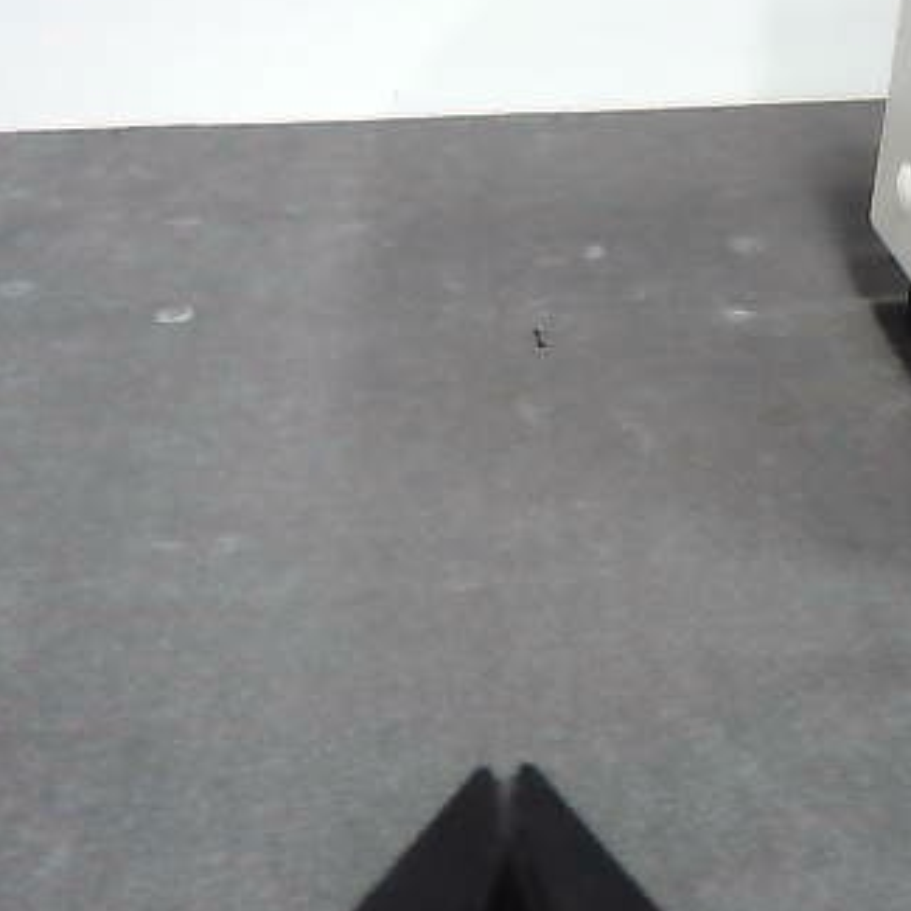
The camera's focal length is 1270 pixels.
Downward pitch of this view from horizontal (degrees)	31
